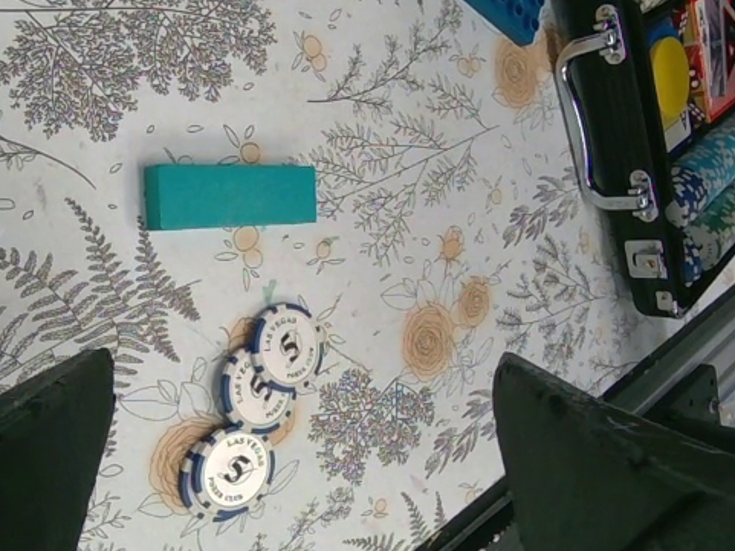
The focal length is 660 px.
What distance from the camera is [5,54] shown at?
216 millimetres

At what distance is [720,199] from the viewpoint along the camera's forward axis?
1.683ft

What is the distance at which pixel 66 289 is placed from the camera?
234mm

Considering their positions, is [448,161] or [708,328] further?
[708,328]

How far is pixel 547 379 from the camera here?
0.123 metres

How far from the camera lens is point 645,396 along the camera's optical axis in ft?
1.722

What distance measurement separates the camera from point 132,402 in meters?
0.252

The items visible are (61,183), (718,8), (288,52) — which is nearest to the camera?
(61,183)

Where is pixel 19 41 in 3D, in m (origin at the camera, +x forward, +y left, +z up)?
(0.219, 0.122, 0.082)

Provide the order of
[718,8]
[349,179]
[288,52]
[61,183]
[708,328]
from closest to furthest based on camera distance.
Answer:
[61,183] → [288,52] → [349,179] → [718,8] → [708,328]

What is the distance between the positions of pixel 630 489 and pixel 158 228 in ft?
0.665

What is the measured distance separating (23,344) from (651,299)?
40.7 cm

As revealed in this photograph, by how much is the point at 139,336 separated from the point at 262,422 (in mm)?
67

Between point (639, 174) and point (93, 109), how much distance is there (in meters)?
0.339

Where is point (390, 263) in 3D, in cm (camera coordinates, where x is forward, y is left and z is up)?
(34.3, -1.1, 0.6)

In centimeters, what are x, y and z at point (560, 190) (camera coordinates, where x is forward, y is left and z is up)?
(44.0, -12.3, 5.6)

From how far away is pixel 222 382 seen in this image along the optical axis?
27.4 cm

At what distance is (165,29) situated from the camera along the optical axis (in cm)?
25.5

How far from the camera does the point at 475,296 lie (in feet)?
1.277

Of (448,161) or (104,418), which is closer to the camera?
(104,418)

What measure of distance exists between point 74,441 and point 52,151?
14.5cm

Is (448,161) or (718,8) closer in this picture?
(448,161)

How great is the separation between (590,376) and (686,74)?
0.700 ft
